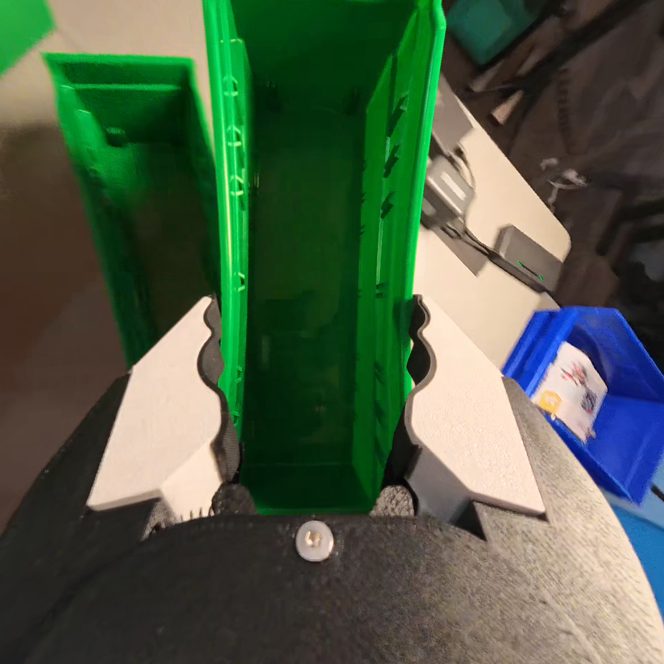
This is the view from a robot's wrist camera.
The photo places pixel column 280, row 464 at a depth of 22.6 cm.
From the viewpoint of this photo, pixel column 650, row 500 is 80.2 cm away.
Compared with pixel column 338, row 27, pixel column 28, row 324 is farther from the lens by 12.4 cm.
